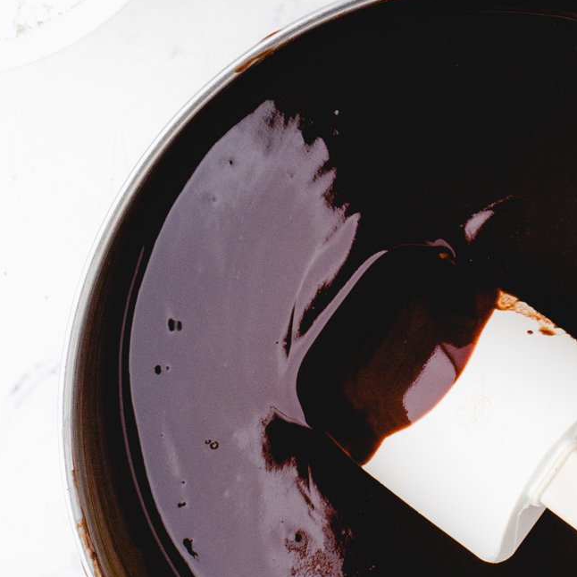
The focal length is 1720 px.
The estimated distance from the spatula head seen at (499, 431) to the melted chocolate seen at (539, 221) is 0.058 m.
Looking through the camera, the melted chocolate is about 0.420 m away.
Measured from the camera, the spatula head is 0.383 m away.
